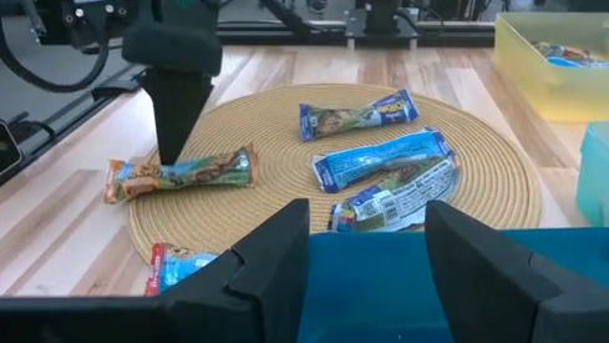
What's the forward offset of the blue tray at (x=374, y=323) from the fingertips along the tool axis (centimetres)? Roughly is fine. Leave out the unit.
9
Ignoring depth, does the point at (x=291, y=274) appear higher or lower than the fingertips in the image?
lower
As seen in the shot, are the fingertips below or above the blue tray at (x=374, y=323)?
above
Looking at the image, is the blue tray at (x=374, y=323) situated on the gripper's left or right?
right
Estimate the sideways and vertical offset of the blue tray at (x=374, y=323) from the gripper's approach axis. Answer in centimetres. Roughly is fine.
1 to the right, 13 down
